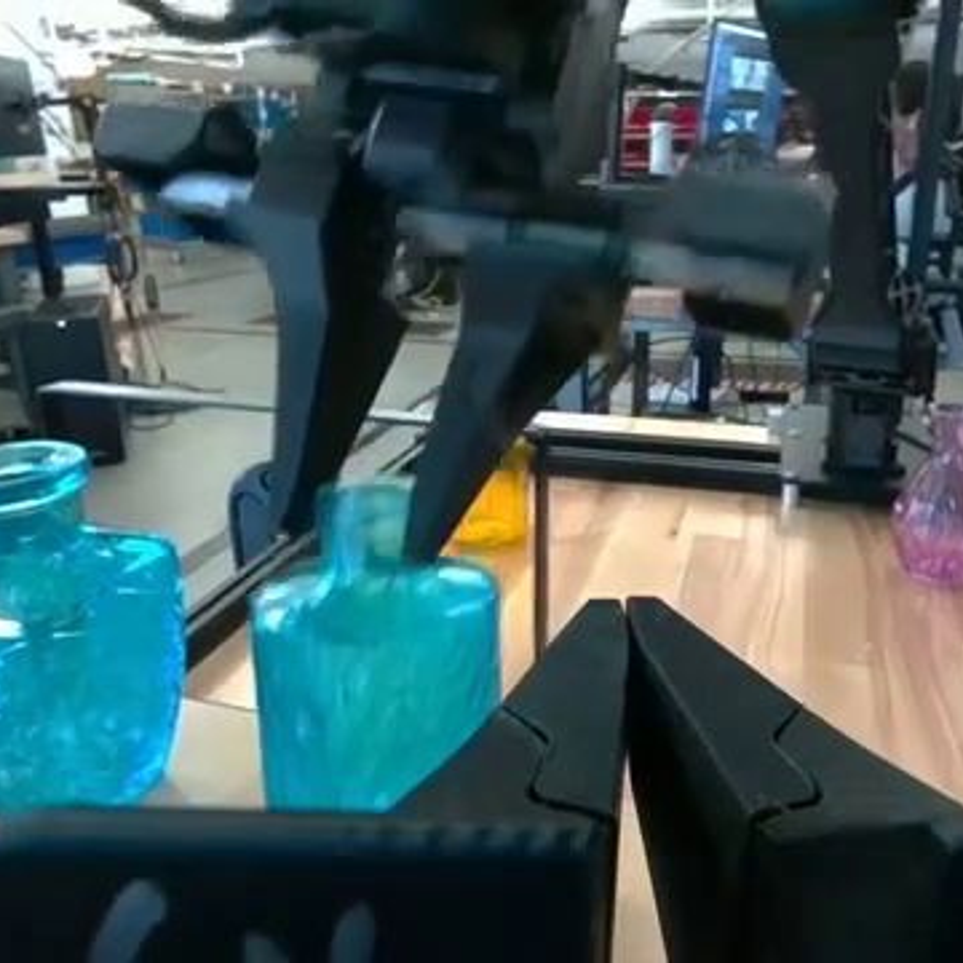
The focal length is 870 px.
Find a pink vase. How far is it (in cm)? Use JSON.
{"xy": [940, 512], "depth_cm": 54.2}
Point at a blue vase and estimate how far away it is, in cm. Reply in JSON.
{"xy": [30, 629], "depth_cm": 26.0}
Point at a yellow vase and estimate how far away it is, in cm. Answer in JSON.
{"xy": [496, 522], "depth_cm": 61.6}
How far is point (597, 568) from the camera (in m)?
0.586
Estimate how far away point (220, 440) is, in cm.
359.4
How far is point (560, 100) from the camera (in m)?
0.196
